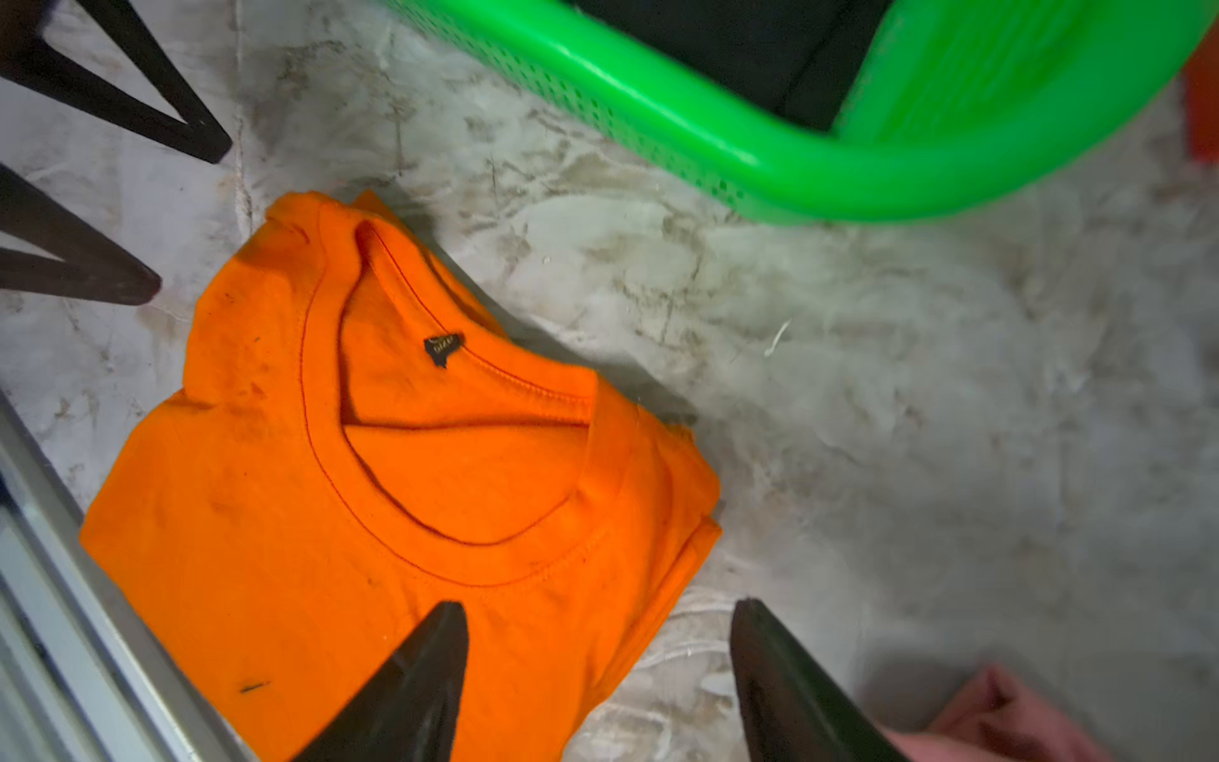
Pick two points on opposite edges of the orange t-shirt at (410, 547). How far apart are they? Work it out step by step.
Physical size ≈ 23.8 cm
Edges: (184, 377), (607, 695)
Size in pixels = sqrt((607 - 184)^2 + (695 - 377)^2) = 529 px
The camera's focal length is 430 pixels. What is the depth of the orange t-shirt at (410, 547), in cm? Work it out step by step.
Distance from the camera = focal length * physical size / size in pixels = 430 * 23.8 / 529 = 19.3 cm
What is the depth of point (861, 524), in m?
0.173
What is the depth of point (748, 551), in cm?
17.9
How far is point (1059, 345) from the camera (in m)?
0.168
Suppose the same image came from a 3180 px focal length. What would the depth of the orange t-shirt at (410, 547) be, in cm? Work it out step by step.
Distance from the camera = focal length * physical size / size in pixels = 3180 * 23.8 / 529 = 143.1 cm
